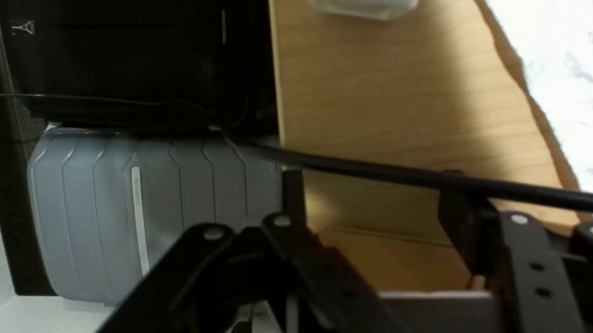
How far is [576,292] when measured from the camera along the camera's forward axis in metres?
0.117

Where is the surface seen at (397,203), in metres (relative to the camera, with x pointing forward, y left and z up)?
(0.179, -0.041, -0.015)

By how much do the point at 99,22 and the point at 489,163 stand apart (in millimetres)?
704

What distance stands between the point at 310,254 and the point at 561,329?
50 millimetres

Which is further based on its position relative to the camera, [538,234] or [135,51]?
[135,51]

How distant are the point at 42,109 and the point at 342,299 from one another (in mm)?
841

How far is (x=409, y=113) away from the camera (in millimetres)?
169

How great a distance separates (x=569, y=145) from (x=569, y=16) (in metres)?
0.046

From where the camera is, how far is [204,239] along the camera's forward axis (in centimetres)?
11.4

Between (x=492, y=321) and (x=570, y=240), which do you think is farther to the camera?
(x=570, y=240)

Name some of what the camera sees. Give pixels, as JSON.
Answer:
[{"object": "black cable", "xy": [389, 171]}]

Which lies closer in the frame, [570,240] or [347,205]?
[570,240]

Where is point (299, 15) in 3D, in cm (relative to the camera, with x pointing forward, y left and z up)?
(16.5, -0.1, 5.7)

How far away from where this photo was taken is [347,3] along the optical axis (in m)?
0.127

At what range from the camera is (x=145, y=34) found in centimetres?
69.8

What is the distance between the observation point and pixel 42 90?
75.7 cm

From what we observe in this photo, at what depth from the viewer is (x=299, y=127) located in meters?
0.176

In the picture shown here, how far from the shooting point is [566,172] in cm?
16.6
